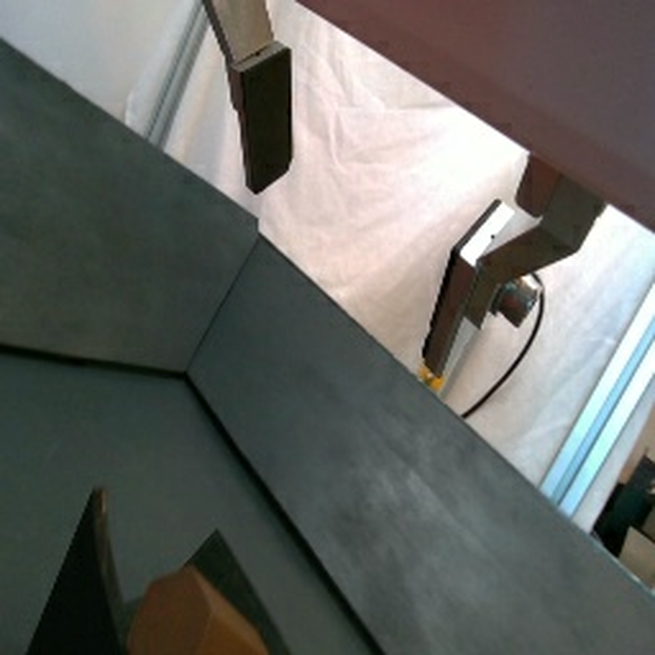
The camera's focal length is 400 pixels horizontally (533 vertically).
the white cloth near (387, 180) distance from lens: 64 centimeters.
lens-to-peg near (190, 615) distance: 15 centimeters.
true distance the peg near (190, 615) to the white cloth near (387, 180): 58 centimeters.
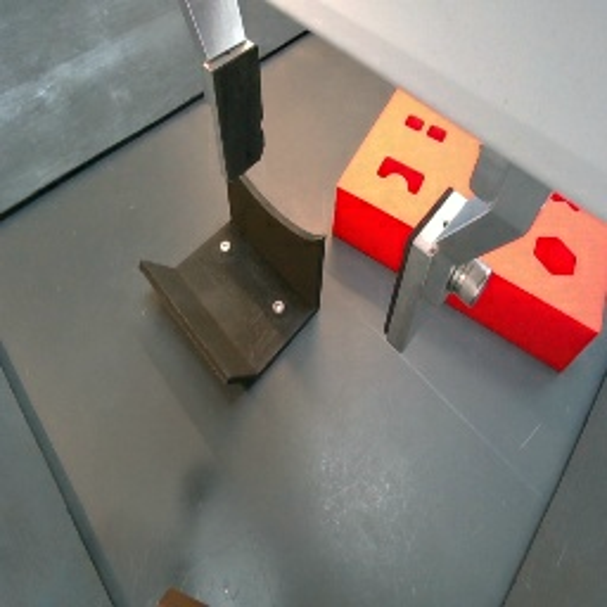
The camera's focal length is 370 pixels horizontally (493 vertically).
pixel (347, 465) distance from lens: 28 centimeters.
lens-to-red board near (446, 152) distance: 37 centimeters.
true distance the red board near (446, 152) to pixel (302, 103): 21 centimeters.
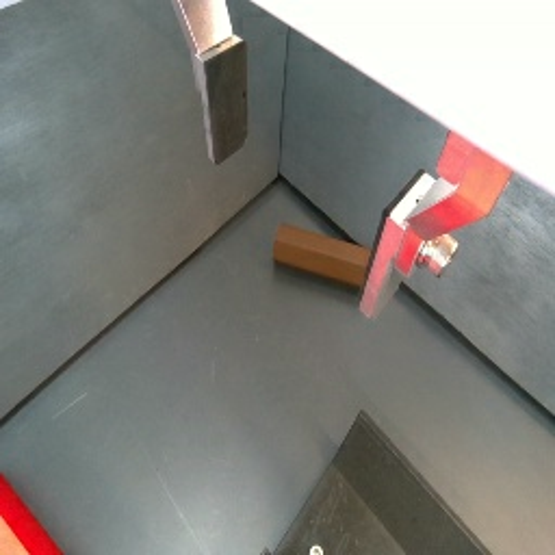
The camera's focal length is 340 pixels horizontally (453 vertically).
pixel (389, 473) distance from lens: 24 centimeters.
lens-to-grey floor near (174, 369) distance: 30 centimeters.
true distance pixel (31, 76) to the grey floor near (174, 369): 22 centimeters.
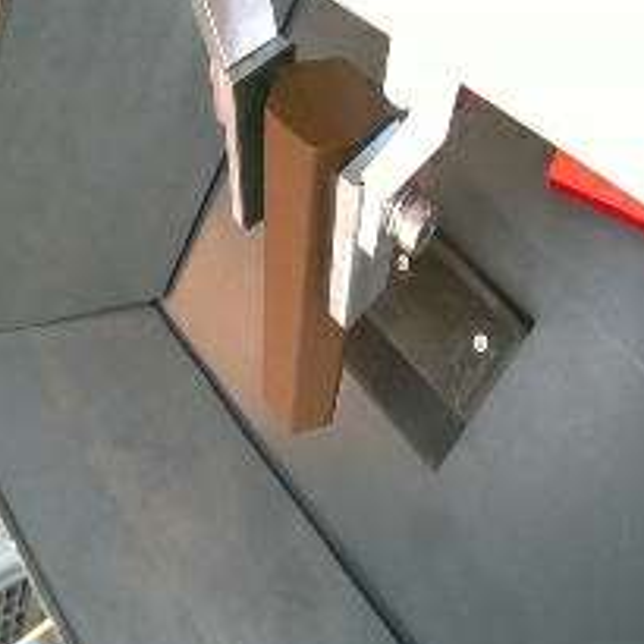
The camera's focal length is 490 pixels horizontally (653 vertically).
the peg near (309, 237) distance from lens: 13 centimeters.
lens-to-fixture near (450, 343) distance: 39 centimeters.
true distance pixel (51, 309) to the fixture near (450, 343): 40 centimeters.
